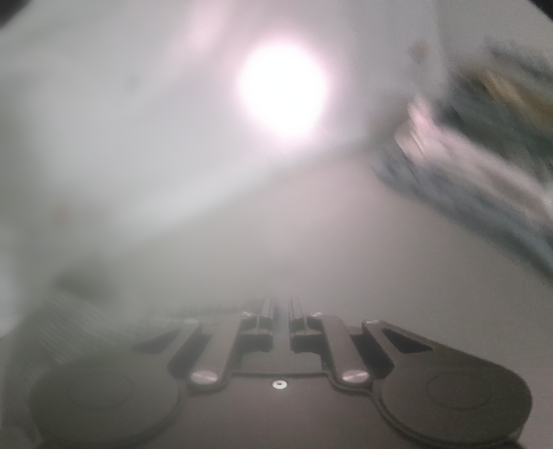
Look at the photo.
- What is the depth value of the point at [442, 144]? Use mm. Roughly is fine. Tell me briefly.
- Looks like 264mm.
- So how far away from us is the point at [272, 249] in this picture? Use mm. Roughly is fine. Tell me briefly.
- About 344mm from the camera.
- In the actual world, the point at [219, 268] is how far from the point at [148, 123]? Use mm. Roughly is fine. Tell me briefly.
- Around 251mm, point to point.
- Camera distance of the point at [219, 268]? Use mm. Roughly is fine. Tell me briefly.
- Somewhere near 340mm.
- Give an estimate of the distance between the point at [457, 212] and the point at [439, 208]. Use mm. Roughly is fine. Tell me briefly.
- Approximately 31mm.
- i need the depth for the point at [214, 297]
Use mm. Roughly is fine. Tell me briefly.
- Maybe 302mm.
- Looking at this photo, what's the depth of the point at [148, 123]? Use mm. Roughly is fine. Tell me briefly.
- 335mm from the camera.
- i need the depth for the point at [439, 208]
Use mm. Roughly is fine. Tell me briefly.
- Approximately 297mm.
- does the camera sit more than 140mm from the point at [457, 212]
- Yes.
